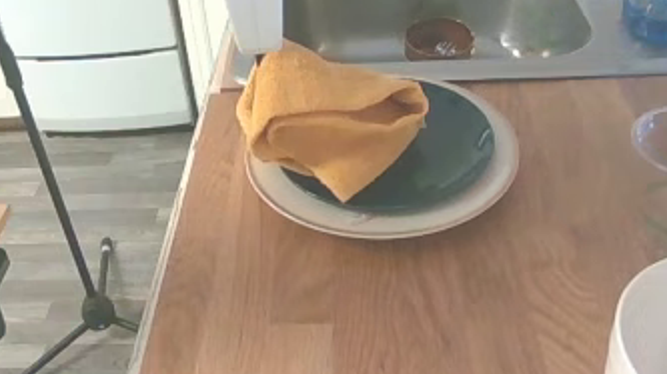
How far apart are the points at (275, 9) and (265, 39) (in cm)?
2.6
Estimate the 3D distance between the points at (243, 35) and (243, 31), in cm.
0.3
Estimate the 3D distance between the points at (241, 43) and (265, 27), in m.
0.02
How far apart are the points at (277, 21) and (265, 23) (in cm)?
1.0
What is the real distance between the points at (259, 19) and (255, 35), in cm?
1.4
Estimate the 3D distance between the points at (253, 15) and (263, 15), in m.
0.008
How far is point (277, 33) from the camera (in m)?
0.63
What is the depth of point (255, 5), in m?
0.62
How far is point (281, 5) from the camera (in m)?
0.62
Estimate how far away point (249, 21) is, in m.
0.63
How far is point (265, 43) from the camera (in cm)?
63.3
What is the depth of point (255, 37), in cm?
63.1
